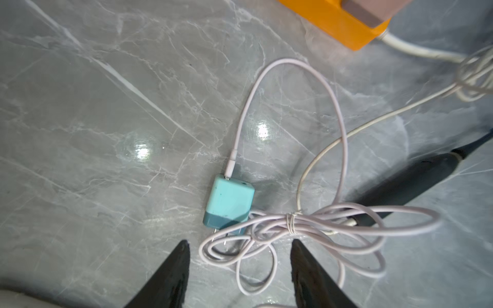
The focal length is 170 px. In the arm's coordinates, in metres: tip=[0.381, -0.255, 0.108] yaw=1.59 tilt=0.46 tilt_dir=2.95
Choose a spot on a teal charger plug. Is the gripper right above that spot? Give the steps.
Teal charger plug: at (229, 198)
Going straight down, the gripper lands at: (233, 206)
Gap right in the image ≈ -0.005 m
Gap up in the image ≈ 0.007 m
Image right, in the arm's axes = (cos(yaw), sin(yaw)) = (cos(1.59), sin(1.59)) = (-0.019, 1.000)
Image up, in the arm's axes = (-sin(yaw), cos(yaw)) = (-1.000, -0.019)
Move = gap right × image right + gap up × image up = -0.005 × (-0.019, 1.000) + 0.007 × (-1.000, -0.019) = (-0.007, -0.005) m
Goal = tip + move = (0.381, -0.255) + (-0.007, -0.005) = (0.374, -0.260) m
Distance to move = √((-0.007)² + (-0.005)²) = 0.009 m
Lined up (within 0.02 m)? 0.009 < 0.02, so yes
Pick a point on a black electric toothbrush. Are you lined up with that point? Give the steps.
Black electric toothbrush: at (416, 183)
Going straight down, the gripper lands at: (233, 206)
Gap right in the image ≈ 0.203 m
Gap up in the image ≈ 0.013 m
Image right, in the arm's axes = (cos(yaw), sin(yaw)) = (cos(1.59), sin(1.59)) = (-0.019, 1.000)
Image up, in the arm's axes = (-sin(yaw), cos(yaw)) = (-1.000, -0.019)
Move = gap right × image right + gap up × image up = 0.203 × (-0.019, 1.000) + 0.013 × (-1.000, -0.019) = (-0.017, 0.203) m
Goal = tip + move = (0.381, -0.255) + (-0.017, 0.203) = (0.364, -0.052) m
Distance to move = √((-0.017)² + 0.203²) = 0.204 m
Lined up (within 0.02 m)? 0.204 ≥ 0.02, so no
